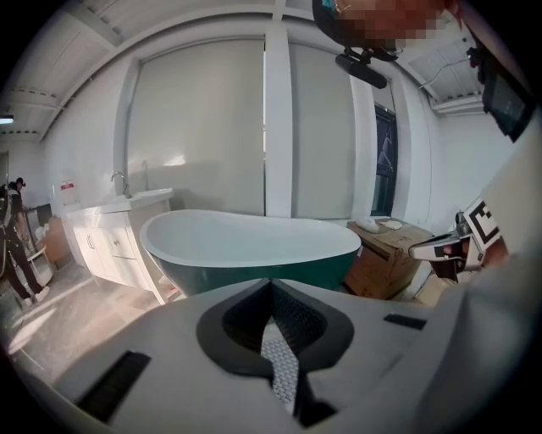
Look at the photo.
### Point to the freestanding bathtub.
[255, 242]

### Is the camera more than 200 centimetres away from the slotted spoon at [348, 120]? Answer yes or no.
Not in the image.

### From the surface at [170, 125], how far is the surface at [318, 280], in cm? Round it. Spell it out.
One hundred sixty-eight centimetres.

